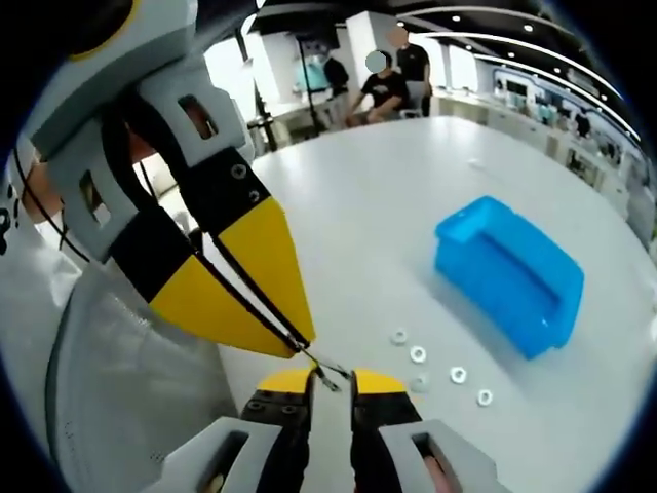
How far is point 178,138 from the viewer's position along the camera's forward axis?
0.05 m

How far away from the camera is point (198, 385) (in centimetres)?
16.6

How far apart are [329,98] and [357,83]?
1807 millimetres

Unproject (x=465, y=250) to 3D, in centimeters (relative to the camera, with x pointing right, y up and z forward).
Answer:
(11.9, 1.1, 16.6)

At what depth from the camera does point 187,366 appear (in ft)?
0.60

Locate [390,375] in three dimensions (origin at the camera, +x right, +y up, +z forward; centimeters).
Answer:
(4.9, -9.3, 15.7)

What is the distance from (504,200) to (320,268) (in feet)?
1.13

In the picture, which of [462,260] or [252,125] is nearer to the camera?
[462,260]

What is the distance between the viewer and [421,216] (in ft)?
0.93

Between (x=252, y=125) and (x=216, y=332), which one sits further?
(x=252, y=125)

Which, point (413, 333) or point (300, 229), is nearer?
point (413, 333)

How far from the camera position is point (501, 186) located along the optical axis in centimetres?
31.7

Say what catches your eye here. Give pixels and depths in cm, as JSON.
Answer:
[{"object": "white table", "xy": [390, 216], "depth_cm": 29.4}, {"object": "blue container", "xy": [508, 271], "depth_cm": 19.4}]

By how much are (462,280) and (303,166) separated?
16.50 inches

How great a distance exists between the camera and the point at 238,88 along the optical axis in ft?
7.10

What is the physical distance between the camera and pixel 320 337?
0.19 m

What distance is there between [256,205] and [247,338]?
4.1cm

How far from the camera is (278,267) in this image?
0.210ft
